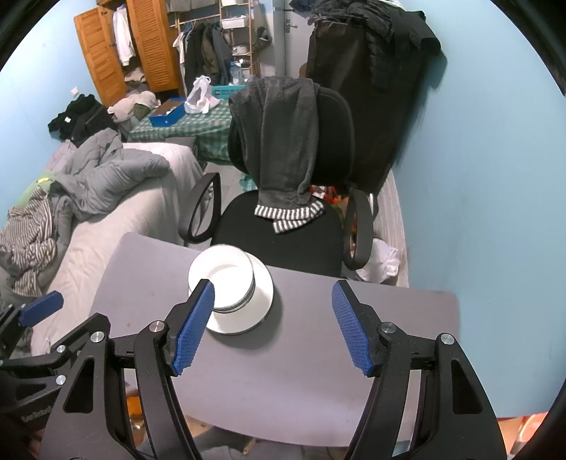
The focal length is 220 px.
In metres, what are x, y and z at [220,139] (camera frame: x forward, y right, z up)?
(1.324, -0.361, 0.596)

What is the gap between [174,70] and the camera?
1.375 meters

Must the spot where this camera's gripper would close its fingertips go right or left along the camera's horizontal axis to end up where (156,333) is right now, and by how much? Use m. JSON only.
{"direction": "left", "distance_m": 0.049}

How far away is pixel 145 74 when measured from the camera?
1.380 m

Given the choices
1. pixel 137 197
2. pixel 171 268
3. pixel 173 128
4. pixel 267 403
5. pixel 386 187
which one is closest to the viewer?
pixel 267 403

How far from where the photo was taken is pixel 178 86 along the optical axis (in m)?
1.496

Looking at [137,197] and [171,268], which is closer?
[171,268]

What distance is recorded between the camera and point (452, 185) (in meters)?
0.460

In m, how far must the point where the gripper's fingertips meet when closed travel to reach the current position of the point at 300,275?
0.304

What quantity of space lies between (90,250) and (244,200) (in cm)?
73.2

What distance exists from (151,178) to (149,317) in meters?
0.741

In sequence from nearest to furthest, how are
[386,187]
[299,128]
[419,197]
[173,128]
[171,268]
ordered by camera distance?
1. [171,268]
2. [299,128]
3. [419,197]
4. [386,187]
5. [173,128]

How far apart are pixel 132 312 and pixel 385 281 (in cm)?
88.6

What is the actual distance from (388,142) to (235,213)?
0.730m

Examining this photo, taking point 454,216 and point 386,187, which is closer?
point 454,216

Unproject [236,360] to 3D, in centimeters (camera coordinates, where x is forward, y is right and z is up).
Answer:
(33.7, -7.0, -23.4)

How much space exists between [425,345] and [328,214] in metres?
0.694

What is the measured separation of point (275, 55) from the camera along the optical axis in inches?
51.51

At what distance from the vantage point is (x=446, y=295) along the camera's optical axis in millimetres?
370

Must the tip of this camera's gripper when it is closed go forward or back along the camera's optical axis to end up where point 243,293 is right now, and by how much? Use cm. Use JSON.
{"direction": "forward", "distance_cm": 16.7}

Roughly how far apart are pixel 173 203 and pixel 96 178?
42.9 centimetres

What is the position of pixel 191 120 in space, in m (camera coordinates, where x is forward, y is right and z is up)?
(1.287, -0.577, 0.758)

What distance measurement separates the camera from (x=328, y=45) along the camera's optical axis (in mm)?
575

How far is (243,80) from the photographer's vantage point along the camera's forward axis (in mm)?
1264

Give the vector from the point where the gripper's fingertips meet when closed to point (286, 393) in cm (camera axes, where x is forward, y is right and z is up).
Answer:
(17.4, 1.9, -25.2)

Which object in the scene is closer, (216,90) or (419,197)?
(419,197)

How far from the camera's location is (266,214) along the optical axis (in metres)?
0.742
